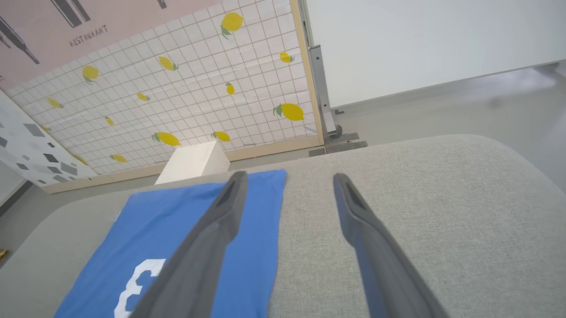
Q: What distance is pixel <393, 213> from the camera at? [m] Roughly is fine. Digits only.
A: 0.30
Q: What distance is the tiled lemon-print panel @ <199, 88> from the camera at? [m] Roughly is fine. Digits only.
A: 0.82
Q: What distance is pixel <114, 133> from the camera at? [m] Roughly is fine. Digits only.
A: 0.98
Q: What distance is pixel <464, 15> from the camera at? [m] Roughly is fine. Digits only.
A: 0.76
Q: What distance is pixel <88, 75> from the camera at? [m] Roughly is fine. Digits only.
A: 0.80
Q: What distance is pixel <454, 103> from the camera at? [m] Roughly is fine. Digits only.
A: 0.95
